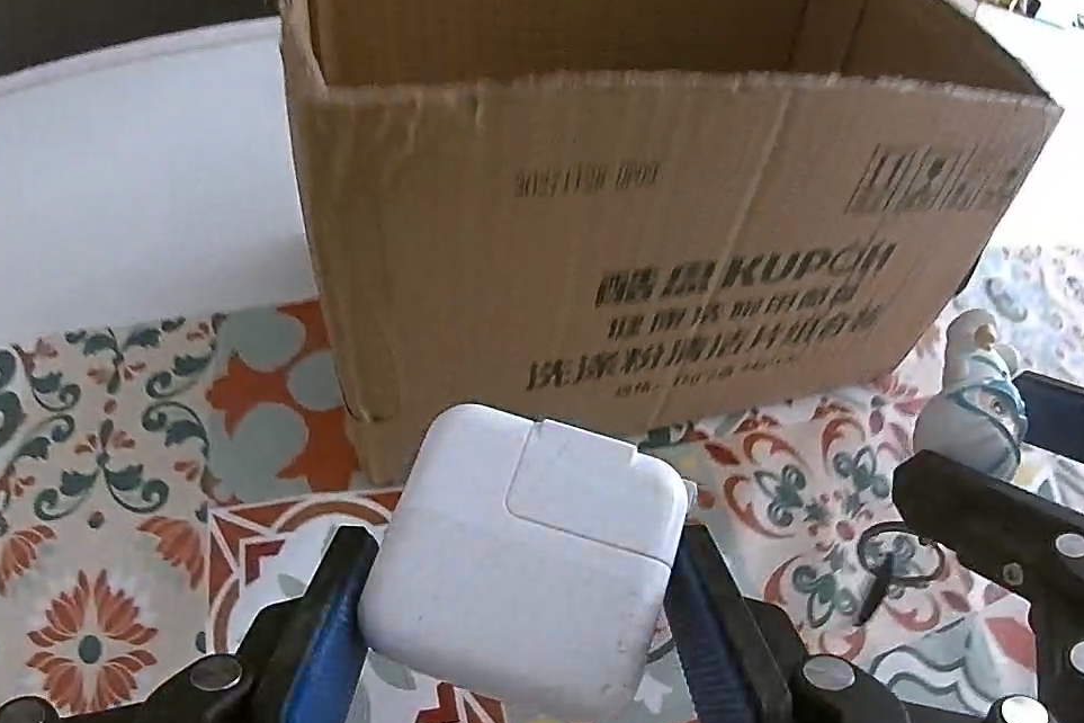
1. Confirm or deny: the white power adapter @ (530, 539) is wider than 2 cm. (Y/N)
Y
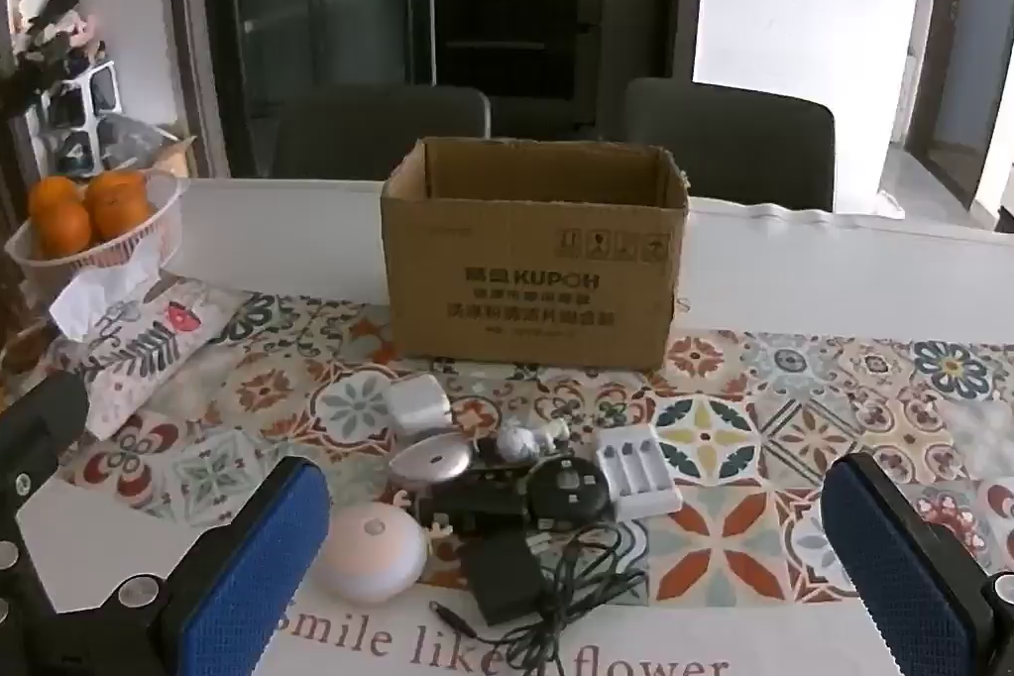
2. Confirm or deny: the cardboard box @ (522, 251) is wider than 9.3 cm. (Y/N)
Y
